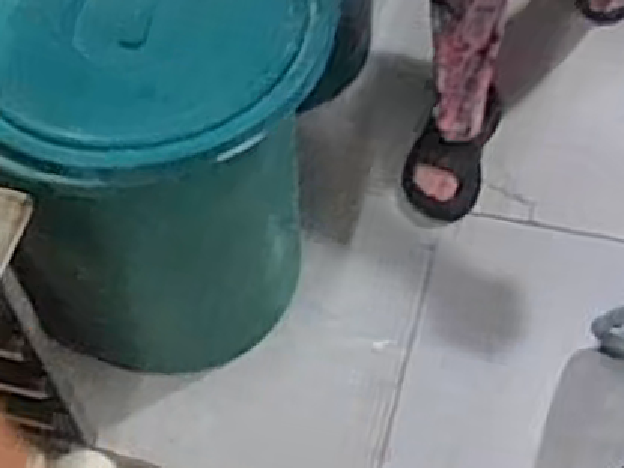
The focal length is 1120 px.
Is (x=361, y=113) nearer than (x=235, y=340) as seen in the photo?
No

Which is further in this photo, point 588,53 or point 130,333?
point 588,53

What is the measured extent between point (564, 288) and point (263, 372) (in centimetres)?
43.5

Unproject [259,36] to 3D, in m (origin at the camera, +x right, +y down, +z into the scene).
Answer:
(-0.058, -0.217, 1.222)

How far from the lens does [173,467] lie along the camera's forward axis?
1441mm

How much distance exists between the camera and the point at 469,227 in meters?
1.614

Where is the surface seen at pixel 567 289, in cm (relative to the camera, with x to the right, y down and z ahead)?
(35.6, 7.7, 157.2)

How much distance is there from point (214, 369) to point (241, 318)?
80 millimetres

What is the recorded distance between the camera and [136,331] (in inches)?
59.16

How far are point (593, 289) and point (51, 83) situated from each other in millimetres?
811

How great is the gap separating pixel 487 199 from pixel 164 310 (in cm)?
49.5

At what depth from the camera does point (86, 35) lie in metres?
1.199

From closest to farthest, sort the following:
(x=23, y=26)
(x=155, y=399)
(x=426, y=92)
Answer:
(x=23, y=26) → (x=155, y=399) → (x=426, y=92)

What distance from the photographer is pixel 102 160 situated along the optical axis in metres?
1.123

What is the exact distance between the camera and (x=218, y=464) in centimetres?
146.2

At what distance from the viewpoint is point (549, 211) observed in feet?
5.324

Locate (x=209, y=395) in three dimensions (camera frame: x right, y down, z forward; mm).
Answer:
(-138, 217, 1509)

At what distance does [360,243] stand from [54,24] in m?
0.581

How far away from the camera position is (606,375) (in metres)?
1.484

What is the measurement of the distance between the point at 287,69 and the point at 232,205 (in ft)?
1.243

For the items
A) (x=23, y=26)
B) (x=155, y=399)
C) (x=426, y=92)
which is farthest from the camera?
(x=426, y=92)

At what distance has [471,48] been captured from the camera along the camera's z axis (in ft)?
4.903

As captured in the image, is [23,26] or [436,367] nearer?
[23,26]
